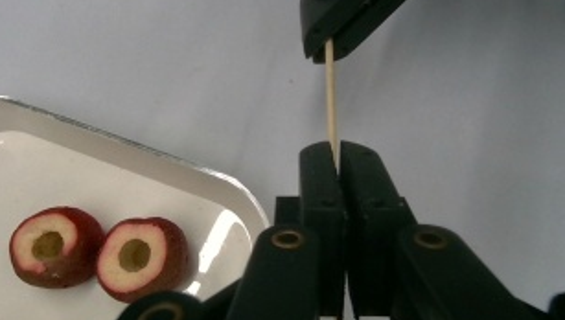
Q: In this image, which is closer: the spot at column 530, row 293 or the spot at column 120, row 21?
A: In this photo, of the spot at column 530, row 293 and the spot at column 120, row 21, the one closer to the camera is the spot at column 530, row 293.
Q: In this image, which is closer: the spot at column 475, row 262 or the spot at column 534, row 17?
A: In this photo, of the spot at column 475, row 262 and the spot at column 534, row 17, the one closer to the camera is the spot at column 475, row 262.
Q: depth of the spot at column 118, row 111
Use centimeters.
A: The depth at the spot at column 118, row 111 is 18.0 centimeters.
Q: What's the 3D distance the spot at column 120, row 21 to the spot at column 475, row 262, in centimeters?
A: The segment joining the spot at column 120, row 21 and the spot at column 475, row 262 has a length of 19.2 centimeters.
